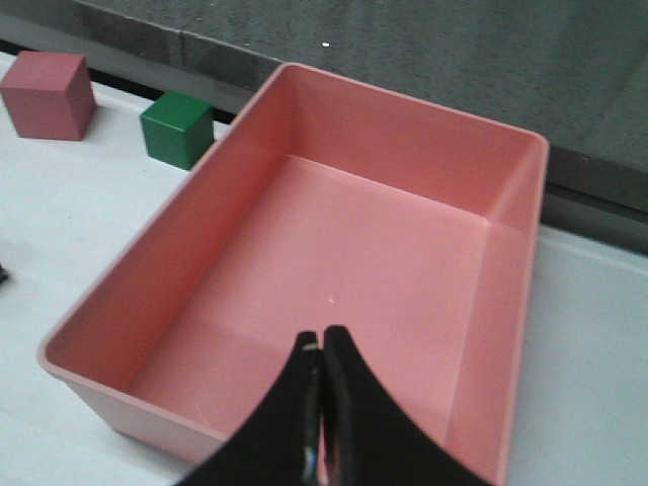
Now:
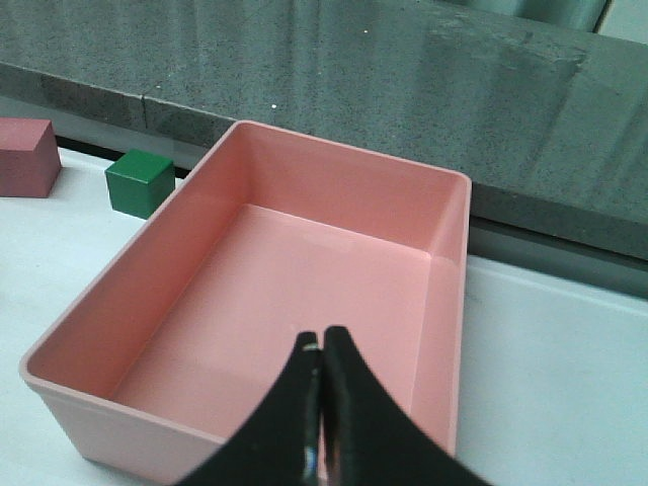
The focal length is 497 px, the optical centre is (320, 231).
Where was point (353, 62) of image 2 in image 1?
out of view
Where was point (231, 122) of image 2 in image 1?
[276, 63]
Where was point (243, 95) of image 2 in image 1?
[292, 30]
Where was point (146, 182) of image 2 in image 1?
[182, 130]
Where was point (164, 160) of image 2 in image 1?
[202, 105]
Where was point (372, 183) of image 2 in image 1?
[431, 140]
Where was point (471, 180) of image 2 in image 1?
[549, 143]
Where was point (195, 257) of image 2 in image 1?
[233, 216]
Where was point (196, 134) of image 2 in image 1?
[238, 75]
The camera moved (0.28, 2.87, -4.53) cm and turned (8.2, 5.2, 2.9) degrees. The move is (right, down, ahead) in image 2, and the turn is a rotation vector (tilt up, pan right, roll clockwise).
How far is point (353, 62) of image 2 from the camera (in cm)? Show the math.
In image 1: out of view, so can't triangulate
Depth ≈ 68.7 cm
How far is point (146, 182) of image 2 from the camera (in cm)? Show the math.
In image 1: (182, 130)
Lens distortion: small
With the camera's turn undone = (182, 130) rotated by (-8.2, -5.2, -2.9) degrees = (132, 209)
Parallax in y = 209 - 182 = 27 px
Pixels from centre = 209 - 231 = -22 px
Depth = (focal length · move down - pixels from centre · move ahead) / parallax = (497 · 2.87 - (-22) · (-4.53)) / 27 = (1426.39 - 99.66) / 27 = 1326.73 / 27 = 49.1 cm
